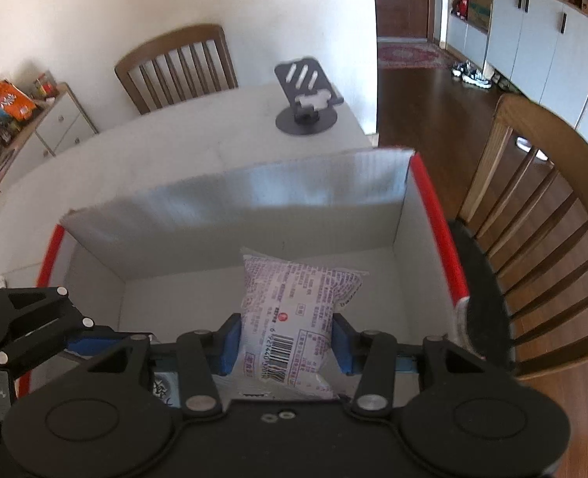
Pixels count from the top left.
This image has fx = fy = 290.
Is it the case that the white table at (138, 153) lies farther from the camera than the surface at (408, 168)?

Yes.

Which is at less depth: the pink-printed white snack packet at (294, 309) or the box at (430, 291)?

The pink-printed white snack packet is closer to the camera.

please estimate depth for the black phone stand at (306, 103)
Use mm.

Its depth is about 312 millimeters.

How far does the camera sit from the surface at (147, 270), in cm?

Close to 25.8 centimeters.

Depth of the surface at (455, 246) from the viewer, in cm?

It's about 58.0 centimeters away.

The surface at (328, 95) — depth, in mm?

Its depth is about 316 millimeters.

